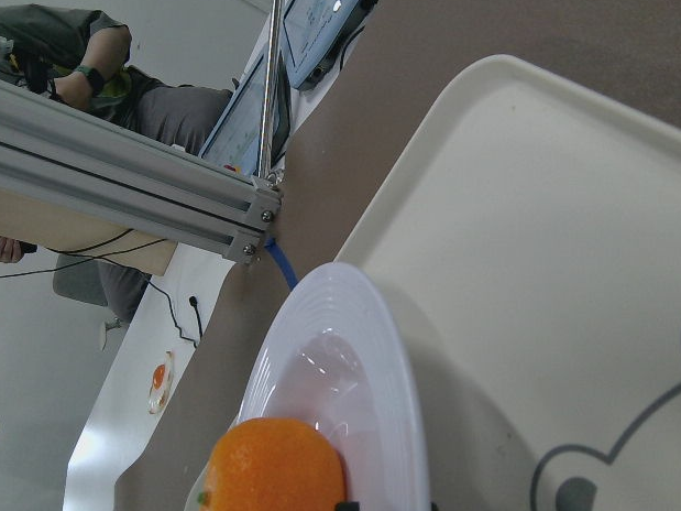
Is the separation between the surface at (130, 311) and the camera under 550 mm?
No
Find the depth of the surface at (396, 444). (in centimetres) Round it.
Approximately 13 cm
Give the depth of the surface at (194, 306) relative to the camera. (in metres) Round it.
Approximately 0.86 m
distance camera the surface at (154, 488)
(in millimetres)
Approximately 472 mm
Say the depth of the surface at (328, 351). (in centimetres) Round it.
Approximately 22 cm
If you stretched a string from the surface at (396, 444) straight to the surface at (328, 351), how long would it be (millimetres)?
Approximately 92 mm
